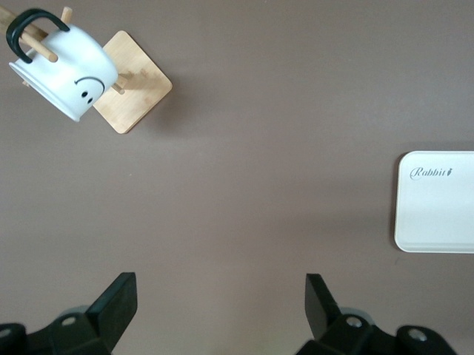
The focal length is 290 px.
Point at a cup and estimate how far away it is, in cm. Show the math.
Location: (71, 83)
Opposite edges: (31, 87), (82, 31)
Apparent size = √((82 − 31)² + (87 − 31)²) = 76 px
True size ≈ 9.0 cm
Depth = focal length × true size / apparent size = 290 × 9.0 / 76 = 34.3 cm
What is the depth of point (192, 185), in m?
0.639
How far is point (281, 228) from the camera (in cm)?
64.1
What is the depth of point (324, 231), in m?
0.637
